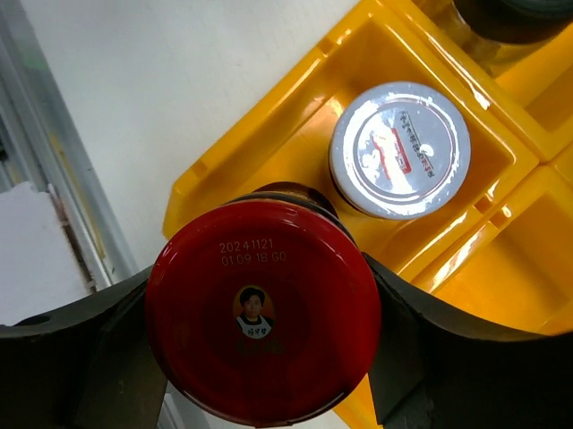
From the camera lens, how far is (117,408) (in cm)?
8.6

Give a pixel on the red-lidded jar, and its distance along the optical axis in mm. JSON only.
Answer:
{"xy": [261, 308], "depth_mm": 93}

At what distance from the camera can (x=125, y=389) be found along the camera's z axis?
0.294ft

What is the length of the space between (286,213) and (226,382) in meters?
0.049

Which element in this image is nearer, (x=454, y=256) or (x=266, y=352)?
(x=266, y=352)

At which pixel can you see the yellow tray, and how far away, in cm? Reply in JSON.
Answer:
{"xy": [260, 144], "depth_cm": 20.8}

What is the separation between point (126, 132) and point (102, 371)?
0.729ft

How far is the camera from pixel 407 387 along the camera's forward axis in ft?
0.268

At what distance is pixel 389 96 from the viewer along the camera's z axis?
151 mm

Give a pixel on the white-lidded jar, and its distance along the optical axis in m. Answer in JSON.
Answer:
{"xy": [400, 150], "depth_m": 0.152}

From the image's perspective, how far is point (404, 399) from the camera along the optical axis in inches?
3.31

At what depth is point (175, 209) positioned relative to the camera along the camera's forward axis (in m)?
0.193

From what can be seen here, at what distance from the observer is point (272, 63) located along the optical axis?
0.825ft

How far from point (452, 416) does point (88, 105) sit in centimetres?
29.5

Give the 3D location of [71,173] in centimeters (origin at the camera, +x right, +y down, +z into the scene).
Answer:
(-16.7, -3.6, 26.9)

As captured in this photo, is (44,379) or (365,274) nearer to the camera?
(44,379)

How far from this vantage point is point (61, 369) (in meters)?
0.064

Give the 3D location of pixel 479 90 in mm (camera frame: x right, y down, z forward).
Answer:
(94, -63, 170)

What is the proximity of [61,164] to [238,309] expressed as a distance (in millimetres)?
249

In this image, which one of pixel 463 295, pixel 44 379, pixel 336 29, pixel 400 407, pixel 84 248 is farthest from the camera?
pixel 84 248
